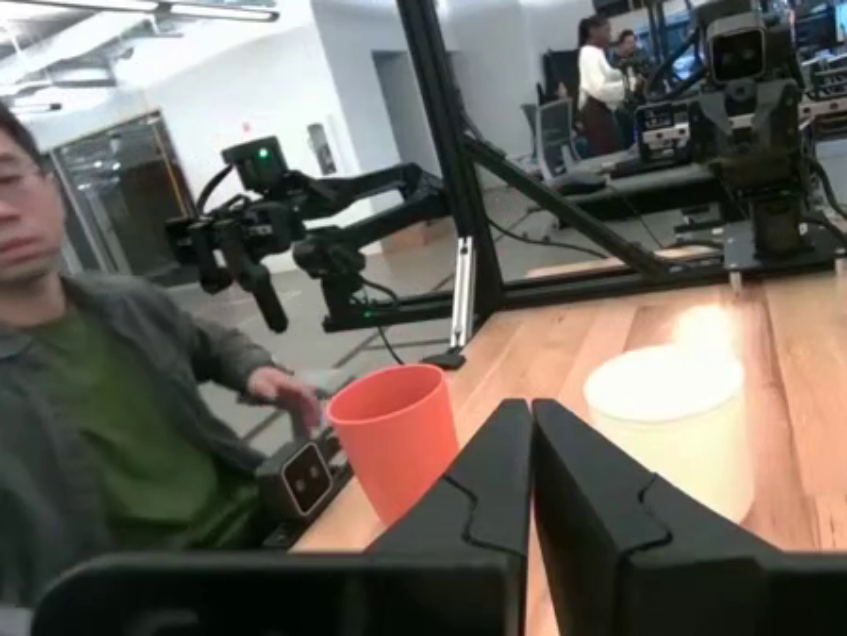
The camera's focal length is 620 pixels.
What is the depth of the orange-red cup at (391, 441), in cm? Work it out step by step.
True size ≈ 7.0 cm
Edge pixels: (349, 463), (452, 411)
Apparent size = √((452 - 349)² + (463 - 411)²) = 115 px
Depth = focal length · true size / apparent size = 620 · 7.0 / 115 = 37.7 cm
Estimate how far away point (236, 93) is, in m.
4.85
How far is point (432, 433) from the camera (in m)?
0.38
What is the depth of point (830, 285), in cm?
62.2
